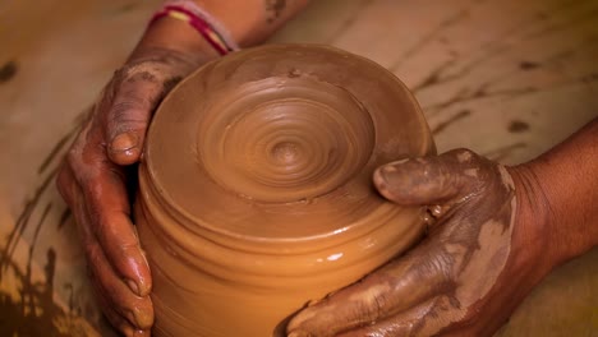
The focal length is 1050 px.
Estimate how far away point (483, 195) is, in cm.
58.6
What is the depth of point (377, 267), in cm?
57.1
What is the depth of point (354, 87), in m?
0.625
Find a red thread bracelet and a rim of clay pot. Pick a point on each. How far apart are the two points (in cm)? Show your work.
Red thread bracelet: pixel (198, 27), depth ≈ 75.3 cm
Rim of clay pot: pixel (265, 207), depth ≈ 56.8 cm
Difference in the image plane ≈ 13.4 cm
Depth difference = 75.3 - 56.8 = 18.5 cm
Total distance = √(difference in the image plane² + depth difference²) = √(13.4² + 18.5²) = 22.8 cm
